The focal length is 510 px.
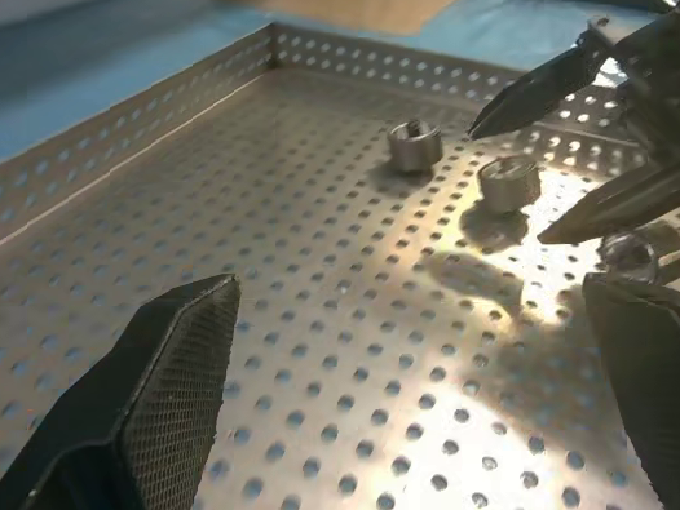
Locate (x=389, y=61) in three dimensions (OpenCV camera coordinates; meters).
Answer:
(0.041, -0.159, 0.408)

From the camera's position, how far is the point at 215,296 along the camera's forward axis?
0.295 feet

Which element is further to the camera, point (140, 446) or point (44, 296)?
point (44, 296)

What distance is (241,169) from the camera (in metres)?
0.32

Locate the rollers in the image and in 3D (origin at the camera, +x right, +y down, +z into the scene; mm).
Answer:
(508, 180), at (97, -43, 282)

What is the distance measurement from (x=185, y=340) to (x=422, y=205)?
0.783 feet

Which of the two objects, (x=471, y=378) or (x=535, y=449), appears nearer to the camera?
(x=535, y=449)

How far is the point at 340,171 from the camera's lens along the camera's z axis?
1.058 ft

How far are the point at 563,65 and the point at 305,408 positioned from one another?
8.27 inches

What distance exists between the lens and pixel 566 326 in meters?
0.22

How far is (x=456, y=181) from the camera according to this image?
1.043 ft

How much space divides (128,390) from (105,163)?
0.28 meters

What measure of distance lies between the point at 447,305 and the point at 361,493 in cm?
9.4

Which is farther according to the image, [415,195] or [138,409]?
[415,195]

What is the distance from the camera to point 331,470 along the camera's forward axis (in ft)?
0.58

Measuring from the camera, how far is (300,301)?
0.24 m

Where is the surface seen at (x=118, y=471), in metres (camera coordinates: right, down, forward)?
(-0.026, 0.025, 0.059)

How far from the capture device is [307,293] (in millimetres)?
239
